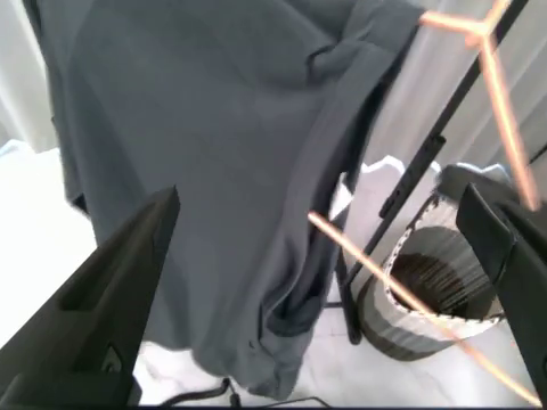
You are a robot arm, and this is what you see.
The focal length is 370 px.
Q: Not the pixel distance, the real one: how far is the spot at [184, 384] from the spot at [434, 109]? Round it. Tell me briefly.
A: A straight line from the spot at [184, 384] to the spot at [434, 109] would be 137cm long.
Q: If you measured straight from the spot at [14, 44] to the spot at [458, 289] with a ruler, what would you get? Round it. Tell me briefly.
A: As the crow flies, the spot at [14, 44] to the spot at [458, 289] is 164cm.
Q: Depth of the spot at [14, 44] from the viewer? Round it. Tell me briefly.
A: Relative to the camera, the spot at [14, 44] sits at a depth of 117cm.
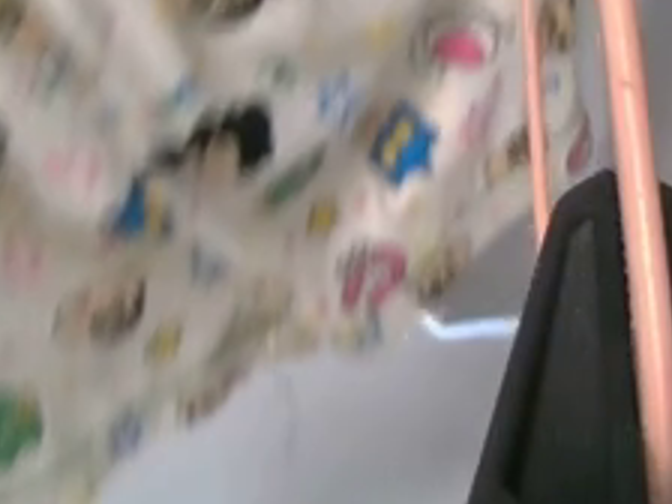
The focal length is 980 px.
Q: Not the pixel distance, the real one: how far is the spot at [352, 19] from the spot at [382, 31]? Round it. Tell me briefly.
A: A straight line from the spot at [352, 19] to the spot at [382, 31] would be 2cm long.
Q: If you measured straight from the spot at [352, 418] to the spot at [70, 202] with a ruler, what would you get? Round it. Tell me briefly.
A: As the crow flies, the spot at [352, 418] to the spot at [70, 202] is 89cm.
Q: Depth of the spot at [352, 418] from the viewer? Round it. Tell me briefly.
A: Relative to the camera, the spot at [352, 418] sits at a depth of 133cm.
